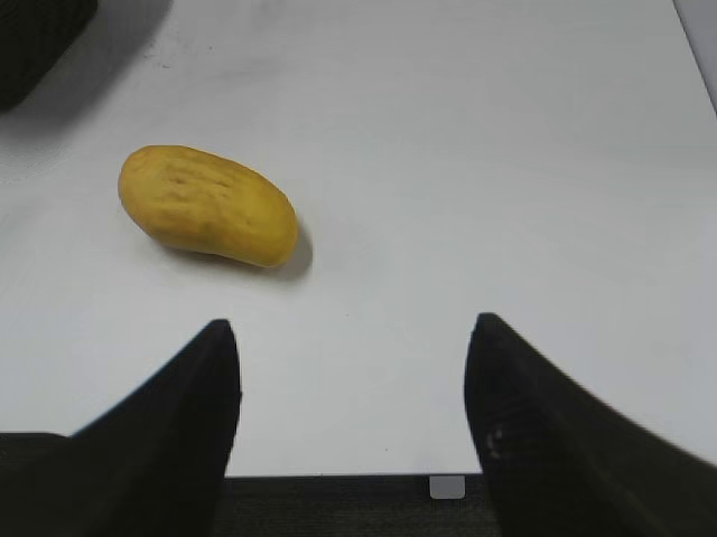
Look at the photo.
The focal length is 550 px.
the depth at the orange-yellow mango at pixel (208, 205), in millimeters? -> 308
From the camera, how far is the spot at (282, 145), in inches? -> 15.1
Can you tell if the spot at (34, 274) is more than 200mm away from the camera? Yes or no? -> yes
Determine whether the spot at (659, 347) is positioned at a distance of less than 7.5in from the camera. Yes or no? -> no
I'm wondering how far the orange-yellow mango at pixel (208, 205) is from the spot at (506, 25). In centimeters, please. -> 28.2
